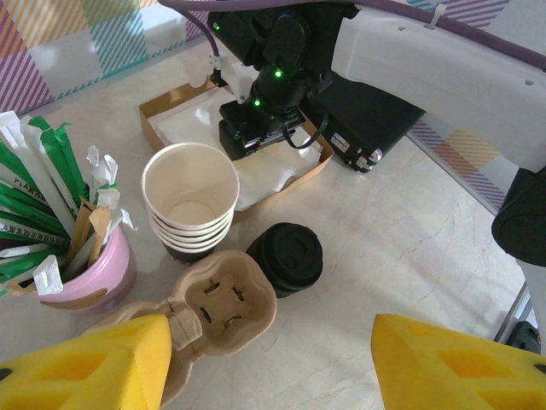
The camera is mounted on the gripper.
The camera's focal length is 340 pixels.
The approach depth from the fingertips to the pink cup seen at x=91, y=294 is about 18.2cm.
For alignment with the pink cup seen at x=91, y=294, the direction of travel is left.
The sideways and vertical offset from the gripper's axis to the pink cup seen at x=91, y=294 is 17.0cm to the left and 14.3cm down.
